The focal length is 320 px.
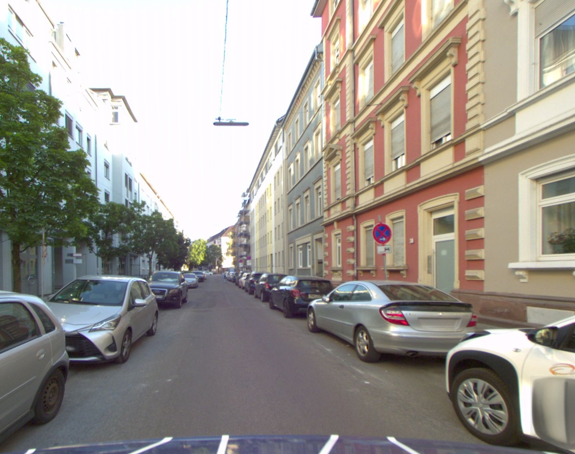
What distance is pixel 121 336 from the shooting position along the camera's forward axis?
4841mm

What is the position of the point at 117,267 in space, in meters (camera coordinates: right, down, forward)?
(-17.14, 3.95, 29.67)

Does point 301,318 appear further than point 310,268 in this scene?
No

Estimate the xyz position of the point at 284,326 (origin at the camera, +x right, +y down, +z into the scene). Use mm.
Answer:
(-135, 3003, 9552)

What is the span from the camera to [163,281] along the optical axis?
14250mm

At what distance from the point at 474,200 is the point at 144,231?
959 inches

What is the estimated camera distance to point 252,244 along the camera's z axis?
188ft

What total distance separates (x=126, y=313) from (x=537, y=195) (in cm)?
894

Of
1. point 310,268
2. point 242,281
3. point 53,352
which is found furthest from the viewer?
point 242,281

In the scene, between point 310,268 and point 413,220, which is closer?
point 413,220

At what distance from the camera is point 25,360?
248cm

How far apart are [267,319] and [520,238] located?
22.6ft

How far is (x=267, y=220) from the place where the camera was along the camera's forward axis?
40941 millimetres

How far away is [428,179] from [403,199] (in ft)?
4.91

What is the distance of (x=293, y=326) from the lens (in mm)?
9718

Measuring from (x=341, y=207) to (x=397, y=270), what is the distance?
19.4ft

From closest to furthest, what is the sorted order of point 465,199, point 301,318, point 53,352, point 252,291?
point 53,352, point 465,199, point 301,318, point 252,291

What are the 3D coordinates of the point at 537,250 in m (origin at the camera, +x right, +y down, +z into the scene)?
(5.21, 0.59, 8.11)

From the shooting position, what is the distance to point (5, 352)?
2317mm

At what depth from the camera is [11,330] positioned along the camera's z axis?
244cm

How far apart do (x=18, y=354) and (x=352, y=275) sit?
14825mm

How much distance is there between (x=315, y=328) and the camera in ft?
25.7

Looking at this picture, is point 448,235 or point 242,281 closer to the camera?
point 448,235
